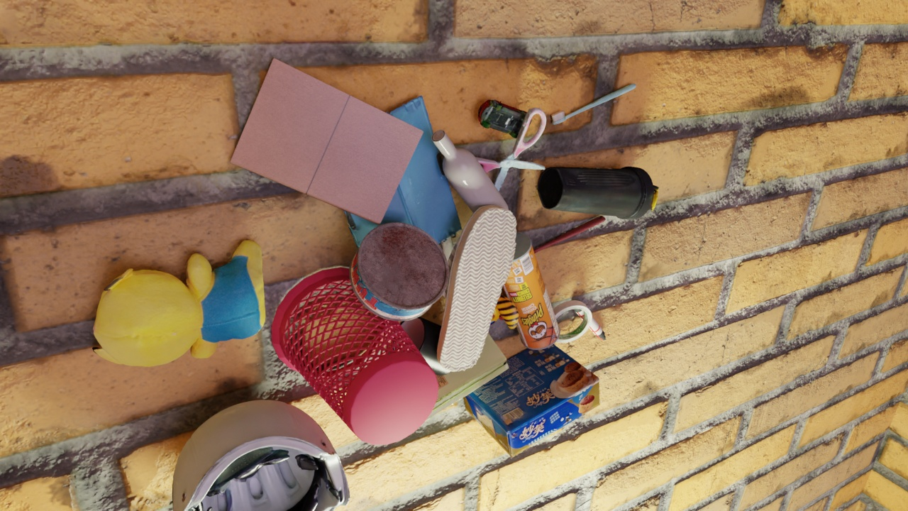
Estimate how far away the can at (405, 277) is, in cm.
89.2
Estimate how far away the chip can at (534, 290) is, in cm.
114.1
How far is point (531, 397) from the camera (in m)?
1.159
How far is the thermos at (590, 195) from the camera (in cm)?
112.8
